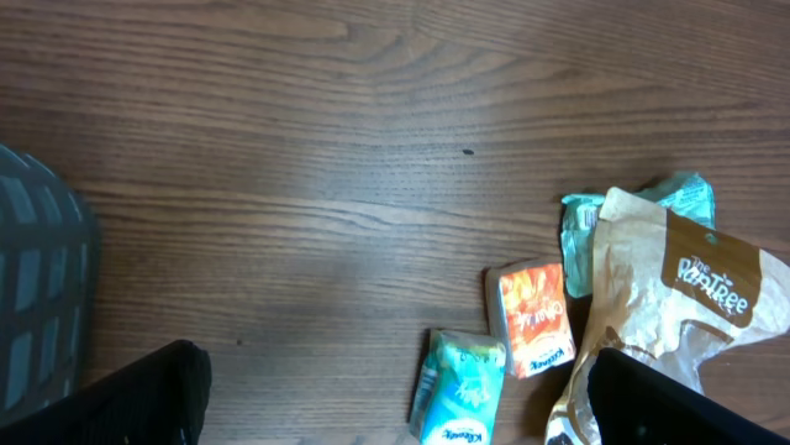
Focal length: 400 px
Which of the teal packet at x=462, y=375 or the orange packet at x=525, y=297 survives longer if the picture is cropped upward from its bottom?
[A] the teal packet
[B] the orange packet
Answer: B
If each object's y is its pixel distance from the top edge of the image, which is nearer zero, the teal packet at x=462, y=375 or the orange packet at x=525, y=297?
[A] the teal packet
[B] the orange packet
Answer: B
